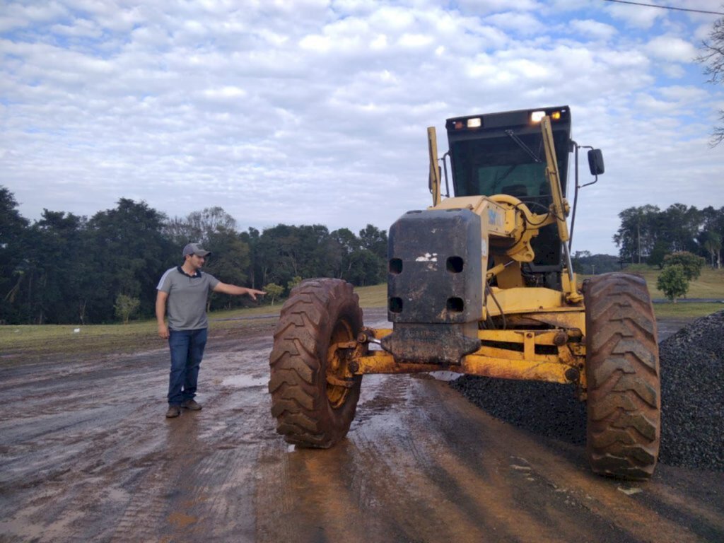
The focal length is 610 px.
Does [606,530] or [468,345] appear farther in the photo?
[468,345]

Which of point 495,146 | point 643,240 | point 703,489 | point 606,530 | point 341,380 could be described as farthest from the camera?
point 643,240

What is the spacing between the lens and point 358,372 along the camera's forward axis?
5324 mm

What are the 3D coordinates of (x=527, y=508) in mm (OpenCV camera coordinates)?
(1045, 1501, 3863)

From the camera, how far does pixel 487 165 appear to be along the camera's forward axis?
780 cm

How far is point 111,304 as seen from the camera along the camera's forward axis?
4862 centimetres

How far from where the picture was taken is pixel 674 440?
5.02m

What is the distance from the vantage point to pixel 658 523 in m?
3.64

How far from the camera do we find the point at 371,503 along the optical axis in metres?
3.96

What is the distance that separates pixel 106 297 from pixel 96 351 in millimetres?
37103

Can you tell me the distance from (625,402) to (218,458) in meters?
3.14

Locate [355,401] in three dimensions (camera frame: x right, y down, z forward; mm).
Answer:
(-57, 1237, 5789)

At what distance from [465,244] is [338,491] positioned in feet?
6.36

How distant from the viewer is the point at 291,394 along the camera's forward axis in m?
4.89

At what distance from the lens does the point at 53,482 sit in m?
4.39

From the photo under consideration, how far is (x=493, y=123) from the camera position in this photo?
7.46m

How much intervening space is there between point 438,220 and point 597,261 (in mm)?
62255

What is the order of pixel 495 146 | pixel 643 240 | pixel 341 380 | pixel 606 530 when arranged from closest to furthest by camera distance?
1. pixel 606 530
2. pixel 341 380
3. pixel 495 146
4. pixel 643 240

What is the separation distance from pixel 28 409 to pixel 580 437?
6075mm

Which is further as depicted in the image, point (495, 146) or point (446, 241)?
point (495, 146)

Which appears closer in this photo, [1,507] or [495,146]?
[1,507]

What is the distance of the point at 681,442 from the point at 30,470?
5161 mm

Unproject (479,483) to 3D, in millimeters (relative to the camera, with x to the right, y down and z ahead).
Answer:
(830, 1508, 4332)
